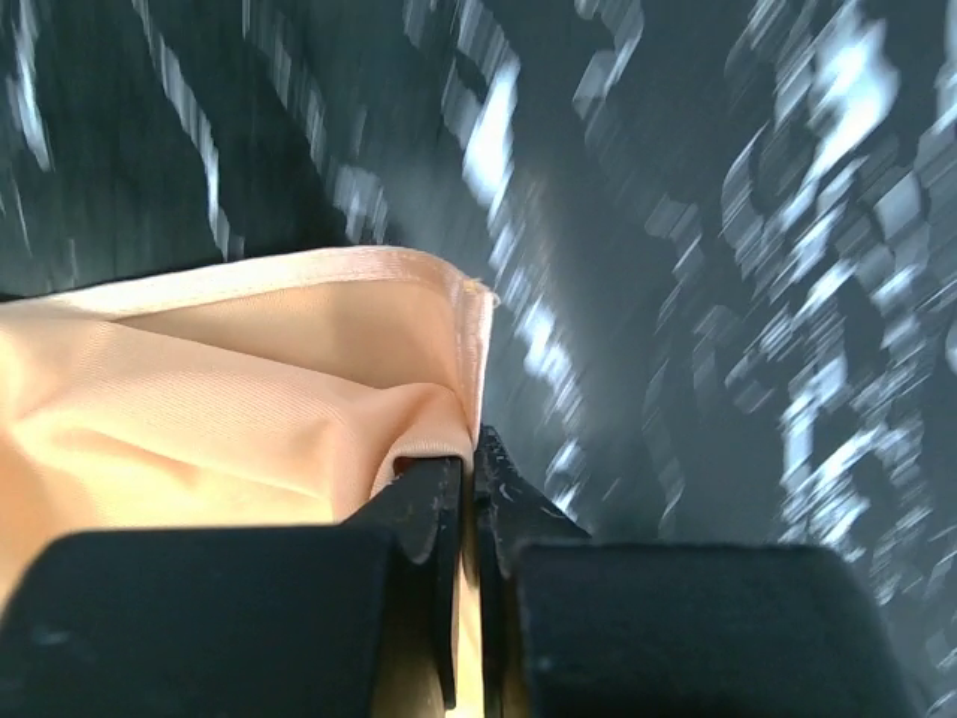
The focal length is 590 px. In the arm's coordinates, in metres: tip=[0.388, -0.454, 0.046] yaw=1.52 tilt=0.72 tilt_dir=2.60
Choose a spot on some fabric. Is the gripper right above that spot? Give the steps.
Fabric: pixel (257, 392)
Where the gripper would land: (443, 412)
Offset right in the image ≈ -0.050 m
Offset up in the image ≈ 0.013 m
Image right, in the arm's axes = (cos(yaw), sin(yaw)) = (cos(1.52), sin(1.52)) = (0.051, 0.999)
Image up, in the arm's axes = (-sin(yaw), cos(yaw)) = (-0.999, 0.051)
Move = offset right × image right + offset up × image up = -0.050 × (0.051, 0.999) + 0.013 × (-0.999, 0.051) = (-0.016, -0.049) m
Goal = tip + move = (0.388, -0.454) + (-0.016, -0.049) = (0.372, -0.503) m
Distance to move = √((-0.016)² + (-0.049)²) = 0.052 m
Lined up (within 0.02 m)? 0.052 ≥ 0.02, so no
